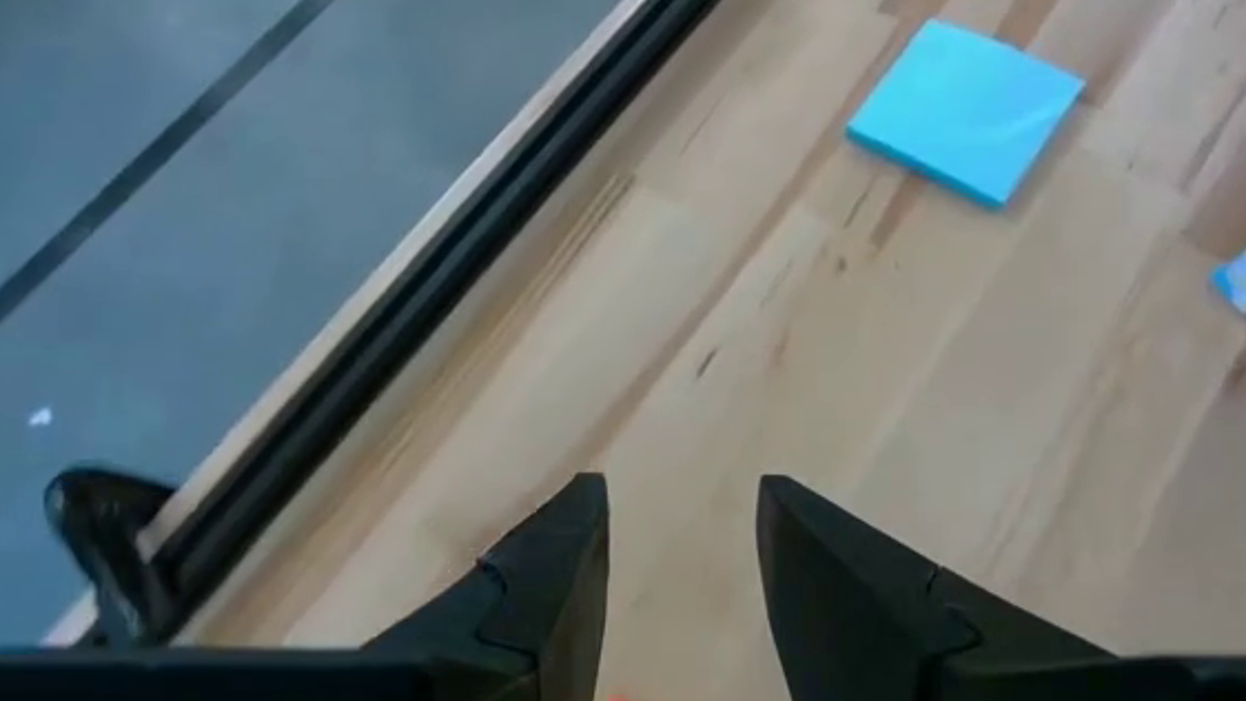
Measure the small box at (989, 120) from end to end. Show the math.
Actual size: about 7.7 cm
Opposite edges: (890, 71), (1043, 147)
Size in the image = sqrt((1043 - 890)^2 + (147 - 71)^2) = 171 px
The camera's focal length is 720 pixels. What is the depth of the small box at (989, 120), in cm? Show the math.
Distance from the camera = focal length * actual size / size in the image = 720 * 7.7 / 171 = 32.4 cm
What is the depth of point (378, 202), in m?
1.523
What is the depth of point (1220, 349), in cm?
28.2
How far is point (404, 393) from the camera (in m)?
0.315
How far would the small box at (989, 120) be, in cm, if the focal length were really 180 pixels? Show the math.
Distance from the camera = focal length * actual size / size in the image = 180 * 7.7 / 171 = 8.1 cm
